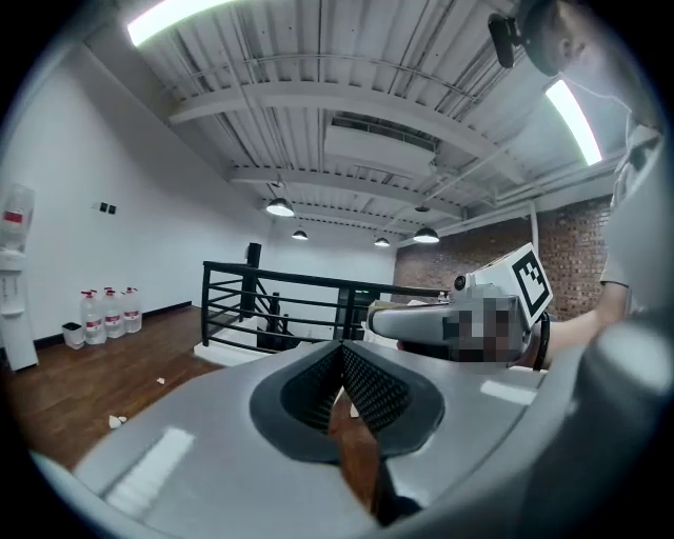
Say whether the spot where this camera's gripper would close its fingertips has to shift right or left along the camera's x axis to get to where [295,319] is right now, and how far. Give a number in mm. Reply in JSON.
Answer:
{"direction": "left", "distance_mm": 398}

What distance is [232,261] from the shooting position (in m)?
3.73

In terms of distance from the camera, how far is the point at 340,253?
637.0cm

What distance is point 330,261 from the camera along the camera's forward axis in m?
6.30

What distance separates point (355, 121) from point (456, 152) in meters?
1.60

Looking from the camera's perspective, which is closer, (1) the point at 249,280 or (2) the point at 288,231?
(1) the point at 249,280

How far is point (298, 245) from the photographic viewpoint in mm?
6229

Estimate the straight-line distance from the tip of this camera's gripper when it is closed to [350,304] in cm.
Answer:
132.7

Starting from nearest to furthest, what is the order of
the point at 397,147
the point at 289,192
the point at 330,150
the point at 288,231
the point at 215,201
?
1. the point at 397,147
2. the point at 330,150
3. the point at 215,201
4. the point at 289,192
5. the point at 288,231

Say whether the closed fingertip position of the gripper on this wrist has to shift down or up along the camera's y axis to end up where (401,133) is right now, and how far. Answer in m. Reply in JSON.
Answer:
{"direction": "up", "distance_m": 1.717}

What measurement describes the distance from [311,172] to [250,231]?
269.9cm

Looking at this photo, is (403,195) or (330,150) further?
(403,195)

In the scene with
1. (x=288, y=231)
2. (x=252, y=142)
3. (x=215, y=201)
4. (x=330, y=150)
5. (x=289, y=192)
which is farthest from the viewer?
(x=288, y=231)

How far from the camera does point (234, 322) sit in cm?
196.7

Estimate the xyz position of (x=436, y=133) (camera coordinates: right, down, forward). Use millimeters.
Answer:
(1094, -1484, 1303)

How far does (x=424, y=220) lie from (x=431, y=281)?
1989mm

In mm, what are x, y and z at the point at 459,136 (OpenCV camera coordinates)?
(1380, -1477, 1245)

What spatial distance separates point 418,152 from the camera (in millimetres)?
1656

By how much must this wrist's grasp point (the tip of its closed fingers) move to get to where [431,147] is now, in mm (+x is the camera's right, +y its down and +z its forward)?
(1189, -1577, 1500)

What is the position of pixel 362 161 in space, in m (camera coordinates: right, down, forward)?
(0.348, -1.510, 2.060)

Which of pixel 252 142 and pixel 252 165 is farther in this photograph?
pixel 252 165

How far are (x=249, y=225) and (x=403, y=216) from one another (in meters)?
4.77

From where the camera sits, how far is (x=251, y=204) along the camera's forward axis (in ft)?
13.44

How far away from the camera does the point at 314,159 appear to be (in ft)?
8.61

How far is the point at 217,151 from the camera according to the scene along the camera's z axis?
2.21 m

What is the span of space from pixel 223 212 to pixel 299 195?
6.832 ft

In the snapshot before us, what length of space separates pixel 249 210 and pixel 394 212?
428.8cm
